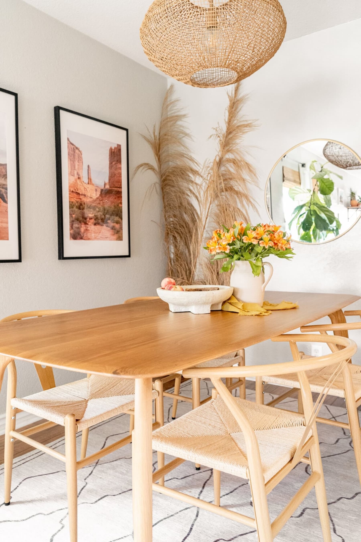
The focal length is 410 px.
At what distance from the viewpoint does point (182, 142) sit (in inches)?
146

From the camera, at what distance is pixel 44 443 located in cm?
222

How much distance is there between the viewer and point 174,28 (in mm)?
1708

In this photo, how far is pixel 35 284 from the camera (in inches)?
104

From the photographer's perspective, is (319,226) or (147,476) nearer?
(147,476)

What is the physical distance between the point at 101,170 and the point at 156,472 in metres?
2.34

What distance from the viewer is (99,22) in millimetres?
2820

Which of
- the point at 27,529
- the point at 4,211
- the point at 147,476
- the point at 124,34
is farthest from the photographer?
the point at 124,34

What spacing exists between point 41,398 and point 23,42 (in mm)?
2144

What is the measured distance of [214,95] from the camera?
11.5 ft

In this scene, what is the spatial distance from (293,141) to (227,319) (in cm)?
198

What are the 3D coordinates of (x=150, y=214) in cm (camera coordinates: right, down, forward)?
(-26, -49, 361)

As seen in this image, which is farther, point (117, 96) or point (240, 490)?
point (117, 96)

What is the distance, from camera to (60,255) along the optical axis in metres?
2.77

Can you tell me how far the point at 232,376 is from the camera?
102 cm

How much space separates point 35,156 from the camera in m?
2.62

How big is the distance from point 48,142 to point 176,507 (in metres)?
2.23

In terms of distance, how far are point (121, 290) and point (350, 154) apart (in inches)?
77.1

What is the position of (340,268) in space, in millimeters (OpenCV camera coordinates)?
(1148, -18, 2979)

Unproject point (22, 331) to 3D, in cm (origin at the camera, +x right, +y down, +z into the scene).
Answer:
(-54, 21, 141)

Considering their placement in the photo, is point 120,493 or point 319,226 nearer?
point 120,493

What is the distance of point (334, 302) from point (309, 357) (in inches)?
12.3

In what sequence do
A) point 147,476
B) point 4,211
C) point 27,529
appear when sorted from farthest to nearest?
1. point 4,211
2. point 27,529
3. point 147,476
